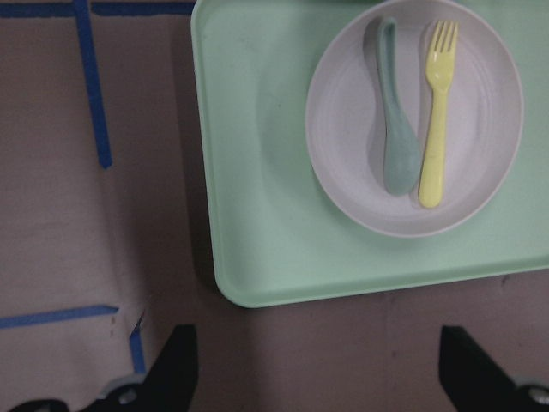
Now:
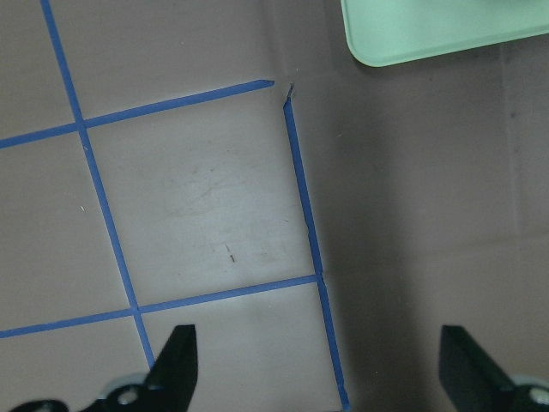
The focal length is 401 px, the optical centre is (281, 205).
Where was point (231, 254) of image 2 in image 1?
out of view
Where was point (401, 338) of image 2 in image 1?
out of view
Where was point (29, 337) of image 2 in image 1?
out of view
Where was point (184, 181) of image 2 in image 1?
out of view
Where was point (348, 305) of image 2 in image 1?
out of view
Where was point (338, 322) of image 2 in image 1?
out of view
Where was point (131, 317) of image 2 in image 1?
out of view
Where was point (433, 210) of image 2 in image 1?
out of view
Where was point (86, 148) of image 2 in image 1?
out of view
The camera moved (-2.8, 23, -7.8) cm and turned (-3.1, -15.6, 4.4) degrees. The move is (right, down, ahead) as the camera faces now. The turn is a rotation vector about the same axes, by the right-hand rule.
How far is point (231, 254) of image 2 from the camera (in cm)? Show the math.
Match in image 1: out of view, so can't triangulate
Depth by eye ≈ 49.1 cm
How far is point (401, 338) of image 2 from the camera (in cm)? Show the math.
Match in image 1: out of view, so can't triangulate
Depth by eye ≈ 50.8 cm
